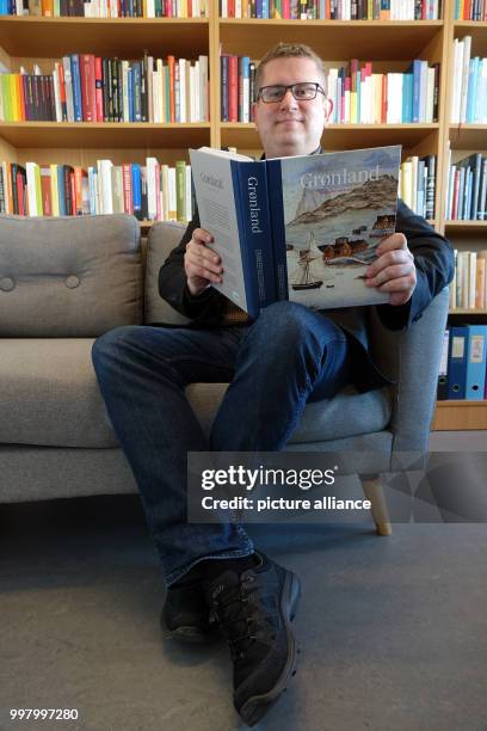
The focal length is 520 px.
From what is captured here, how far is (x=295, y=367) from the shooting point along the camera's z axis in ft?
2.43

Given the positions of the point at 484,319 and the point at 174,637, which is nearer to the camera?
the point at 174,637

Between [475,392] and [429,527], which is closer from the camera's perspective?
[429,527]

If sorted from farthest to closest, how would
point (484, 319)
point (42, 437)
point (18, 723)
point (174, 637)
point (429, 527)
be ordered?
1. point (484, 319)
2. point (429, 527)
3. point (42, 437)
4. point (174, 637)
5. point (18, 723)

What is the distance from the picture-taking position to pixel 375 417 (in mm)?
995

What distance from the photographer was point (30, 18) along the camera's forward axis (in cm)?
182

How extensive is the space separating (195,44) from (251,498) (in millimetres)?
1897

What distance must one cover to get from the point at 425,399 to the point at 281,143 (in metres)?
0.58

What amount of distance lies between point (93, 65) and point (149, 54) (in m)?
0.28

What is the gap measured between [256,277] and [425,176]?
1.47 m

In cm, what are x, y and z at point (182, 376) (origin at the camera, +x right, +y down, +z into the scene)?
(-11, 2, 90)

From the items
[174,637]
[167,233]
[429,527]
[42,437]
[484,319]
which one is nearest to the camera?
[174,637]

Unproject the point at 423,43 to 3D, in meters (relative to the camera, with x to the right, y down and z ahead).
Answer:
(0.70, -1.25, 2.01)

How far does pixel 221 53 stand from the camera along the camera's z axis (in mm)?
2008

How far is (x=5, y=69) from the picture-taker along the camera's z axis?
80.2 inches

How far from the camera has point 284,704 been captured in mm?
648

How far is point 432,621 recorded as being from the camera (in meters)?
0.81

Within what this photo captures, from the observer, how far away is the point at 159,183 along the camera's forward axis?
199 centimetres

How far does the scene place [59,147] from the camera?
7.20ft

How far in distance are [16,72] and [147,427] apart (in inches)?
78.2

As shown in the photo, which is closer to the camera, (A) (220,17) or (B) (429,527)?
(B) (429,527)

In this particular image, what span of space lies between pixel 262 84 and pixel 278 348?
0.62m

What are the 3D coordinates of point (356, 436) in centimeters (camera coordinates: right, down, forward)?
(22, 14, 99)
